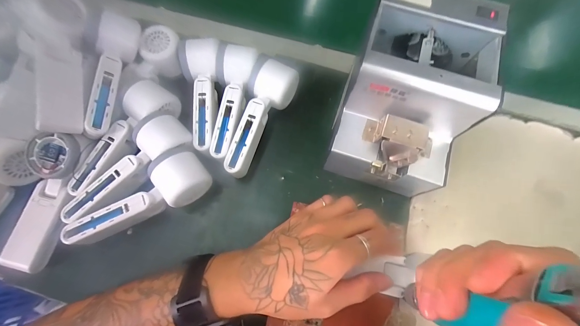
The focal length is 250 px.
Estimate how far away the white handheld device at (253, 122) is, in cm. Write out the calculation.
Edges: (289, 66), (224, 170)
Real size ≈ 16.3 cm
Size in pixels = √((289 − 224)² + (170 − 66)²) = 123 px
Distance from the camera = focal length × real size ÷ size in pixels = 250 × 16.3 ÷ 123 = 33.1 cm
